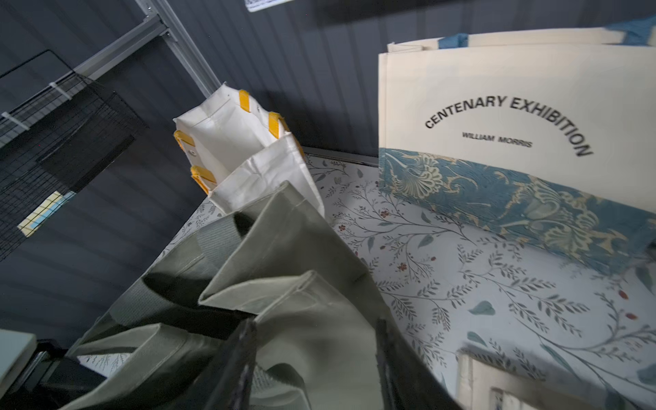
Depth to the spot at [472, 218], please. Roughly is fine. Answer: Approx. 0.39 meters
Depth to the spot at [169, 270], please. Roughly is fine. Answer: Approx. 0.22 meters
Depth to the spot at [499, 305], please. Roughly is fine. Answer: Approx. 0.32 meters
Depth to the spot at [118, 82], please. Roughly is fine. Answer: Approx. 0.55 meters
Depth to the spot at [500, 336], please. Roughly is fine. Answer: Approx. 0.30 meters
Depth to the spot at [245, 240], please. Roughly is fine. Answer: Approx. 0.18 meters
